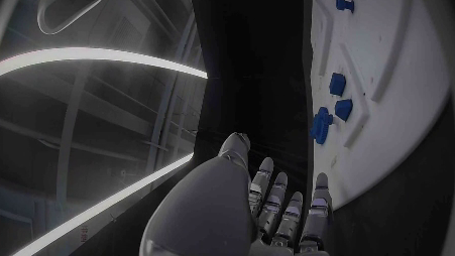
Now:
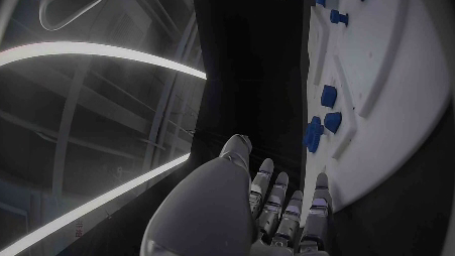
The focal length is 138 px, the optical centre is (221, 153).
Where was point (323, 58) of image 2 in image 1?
[328, 48]
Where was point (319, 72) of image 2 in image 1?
[324, 62]
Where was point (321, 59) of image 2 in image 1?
[326, 49]
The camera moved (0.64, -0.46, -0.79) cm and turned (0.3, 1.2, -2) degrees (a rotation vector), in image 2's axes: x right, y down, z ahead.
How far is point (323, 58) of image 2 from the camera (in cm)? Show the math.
Same point in image 1: (328, 48)
Lens distortion: too large to triangulate
Depth ≈ 17.8 cm
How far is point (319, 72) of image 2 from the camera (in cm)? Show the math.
Same point in image 1: (324, 62)
Lens distortion: too large to triangulate
Depth ≈ 19.8 cm
